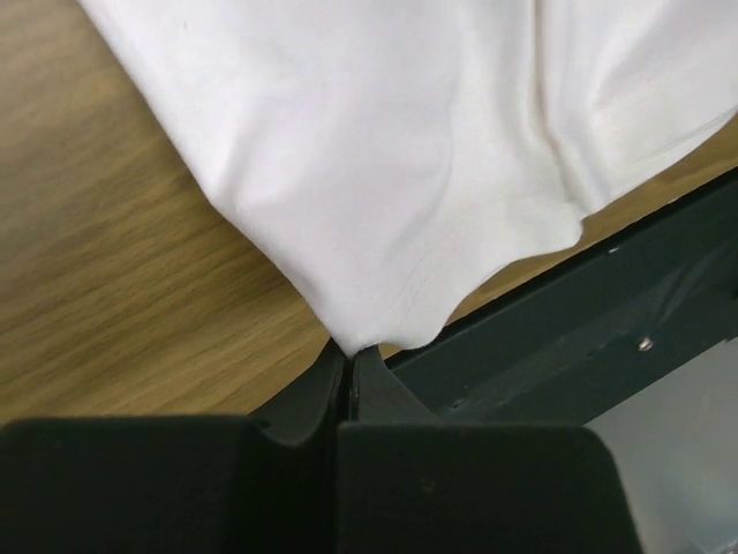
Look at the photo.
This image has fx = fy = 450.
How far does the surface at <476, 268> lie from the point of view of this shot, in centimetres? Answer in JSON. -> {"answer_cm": 18}
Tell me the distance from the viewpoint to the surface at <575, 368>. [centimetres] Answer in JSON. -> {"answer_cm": 26}
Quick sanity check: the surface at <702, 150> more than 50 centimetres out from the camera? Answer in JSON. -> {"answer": false}
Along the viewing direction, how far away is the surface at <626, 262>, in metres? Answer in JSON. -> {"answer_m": 0.23}
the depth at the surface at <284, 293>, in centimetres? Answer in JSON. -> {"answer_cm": 17}
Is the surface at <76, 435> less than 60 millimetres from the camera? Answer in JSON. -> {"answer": true}
